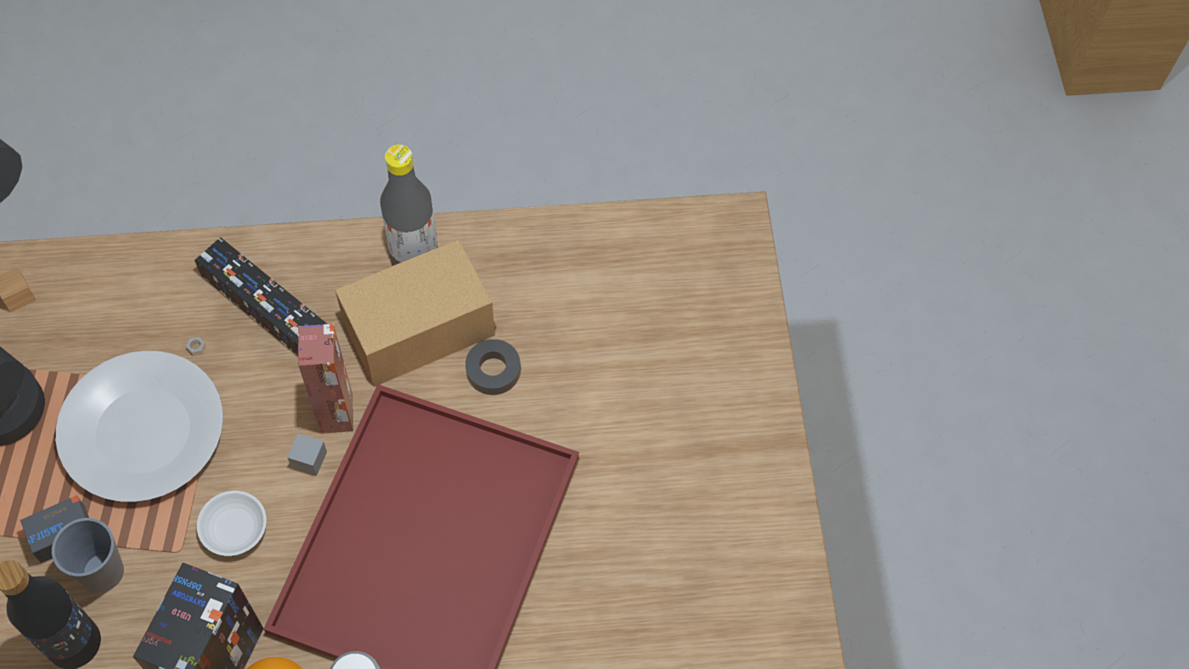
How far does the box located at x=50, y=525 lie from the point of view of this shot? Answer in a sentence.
The camera depth at the box located at x=50, y=525 is 5.7 ft.
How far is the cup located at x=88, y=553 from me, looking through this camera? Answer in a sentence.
The cup located at x=88, y=553 lies at roughly 5.7 ft from the camera.
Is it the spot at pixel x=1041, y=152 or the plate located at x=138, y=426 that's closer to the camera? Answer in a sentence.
In the depth comparison of the spot at pixel x=1041, y=152 and the plate located at x=138, y=426, the closer one is the plate located at x=138, y=426.
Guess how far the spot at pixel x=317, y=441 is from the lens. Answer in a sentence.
As far as I can tell, the spot at pixel x=317, y=441 is 5.9 ft from the camera.
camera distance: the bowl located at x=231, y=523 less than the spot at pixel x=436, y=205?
yes
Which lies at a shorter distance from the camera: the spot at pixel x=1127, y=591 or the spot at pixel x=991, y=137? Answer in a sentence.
Between the spot at pixel x=1127, y=591 and the spot at pixel x=991, y=137, the one that comes first in depth is the spot at pixel x=1127, y=591.
